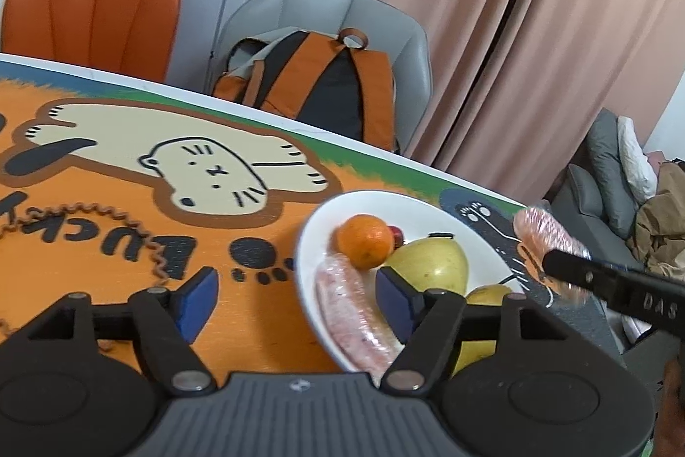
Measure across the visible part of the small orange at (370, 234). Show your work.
Real size ≈ 3.8 cm
Edges: (347, 257), (384, 222)
Apparent size = √((384 − 347)² + (257 − 222)²) = 51 px
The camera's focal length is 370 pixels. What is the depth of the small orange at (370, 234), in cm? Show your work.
Depth = focal length × real size ÷ apparent size = 370 × 3.8 ÷ 51 = 27.6 cm
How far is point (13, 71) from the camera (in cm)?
36.7
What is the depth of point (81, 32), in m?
0.767
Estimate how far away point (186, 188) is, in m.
0.304
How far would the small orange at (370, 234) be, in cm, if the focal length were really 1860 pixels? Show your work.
Depth = focal length × real size ÷ apparent size = 1860 × 3.8 ÷ 51 = 138.6 cm
